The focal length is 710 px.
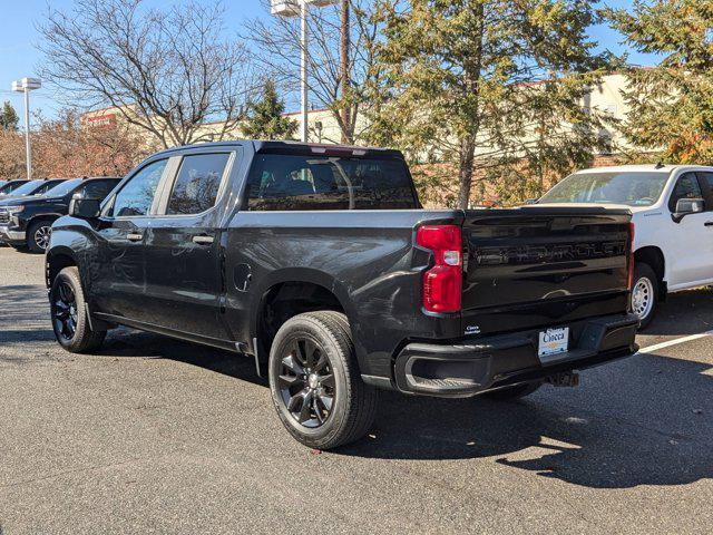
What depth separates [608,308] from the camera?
179 inches

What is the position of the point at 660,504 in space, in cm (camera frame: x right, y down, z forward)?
(154, 120, 358)

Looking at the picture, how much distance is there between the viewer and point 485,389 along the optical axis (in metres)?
3.62

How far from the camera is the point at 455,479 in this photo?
3.86 m

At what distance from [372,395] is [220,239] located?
158cm

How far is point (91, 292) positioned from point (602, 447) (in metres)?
4.38

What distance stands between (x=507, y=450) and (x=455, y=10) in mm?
10751

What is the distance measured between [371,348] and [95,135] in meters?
30.8

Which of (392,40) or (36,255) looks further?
(36,255)

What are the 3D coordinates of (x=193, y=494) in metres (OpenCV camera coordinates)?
(-0.84, 1.17, 3.64)

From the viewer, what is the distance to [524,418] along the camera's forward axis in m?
4.92

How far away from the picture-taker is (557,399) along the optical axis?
536 centimetres

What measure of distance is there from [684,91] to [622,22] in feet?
7.11

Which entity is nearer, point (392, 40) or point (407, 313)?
point (407, 313)

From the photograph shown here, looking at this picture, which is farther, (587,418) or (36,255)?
(36,255)

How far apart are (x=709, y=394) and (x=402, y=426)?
8.43 feet

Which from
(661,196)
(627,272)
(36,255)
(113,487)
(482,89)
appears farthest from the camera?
(36,255)

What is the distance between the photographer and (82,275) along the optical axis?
6.40m

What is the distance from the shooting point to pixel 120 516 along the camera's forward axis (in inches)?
133

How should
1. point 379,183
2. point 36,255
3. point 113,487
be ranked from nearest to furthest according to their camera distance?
point 113,487 < point 379,183 < point 36,255

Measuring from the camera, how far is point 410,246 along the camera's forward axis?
3.69 m

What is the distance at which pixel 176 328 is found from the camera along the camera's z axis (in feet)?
17.6

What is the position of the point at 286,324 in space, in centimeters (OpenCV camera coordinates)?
(-43, 36, 442)
